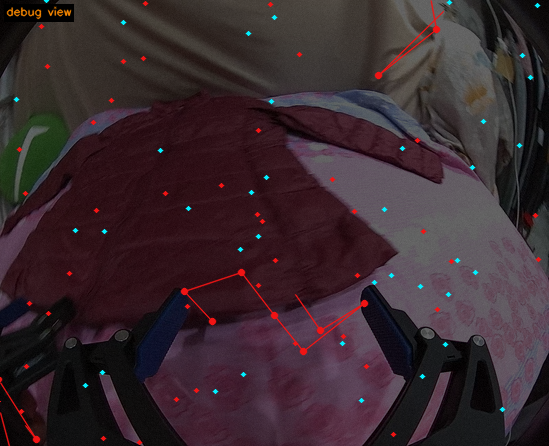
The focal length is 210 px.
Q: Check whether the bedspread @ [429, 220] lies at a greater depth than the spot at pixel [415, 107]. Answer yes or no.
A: no
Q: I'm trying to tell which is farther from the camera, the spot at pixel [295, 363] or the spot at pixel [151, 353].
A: The spot at pixel [295, 363] is farther.
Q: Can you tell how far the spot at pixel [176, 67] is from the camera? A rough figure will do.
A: About 423 mm.
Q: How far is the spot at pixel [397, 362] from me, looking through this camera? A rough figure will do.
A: 63 mm, roughly.
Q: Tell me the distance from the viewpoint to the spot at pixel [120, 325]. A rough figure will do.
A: About 122 mm.
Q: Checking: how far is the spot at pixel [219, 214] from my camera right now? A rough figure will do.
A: Approximately 214 mm.
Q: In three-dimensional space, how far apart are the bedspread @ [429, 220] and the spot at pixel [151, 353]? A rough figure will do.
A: My estimate is 324 mm.
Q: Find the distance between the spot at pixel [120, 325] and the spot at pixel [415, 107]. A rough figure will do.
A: They're about 858 mm apart.
